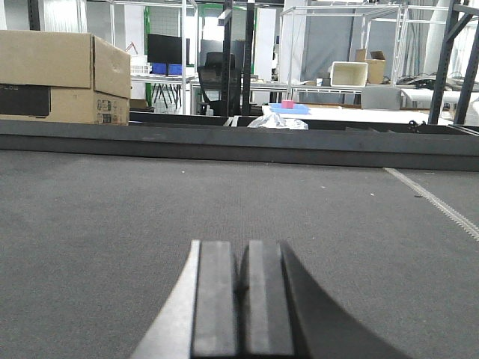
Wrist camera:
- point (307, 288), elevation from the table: 7 in
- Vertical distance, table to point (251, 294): 7 in
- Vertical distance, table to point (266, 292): 7 in
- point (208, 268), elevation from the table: 7 in
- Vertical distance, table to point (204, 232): 0 in
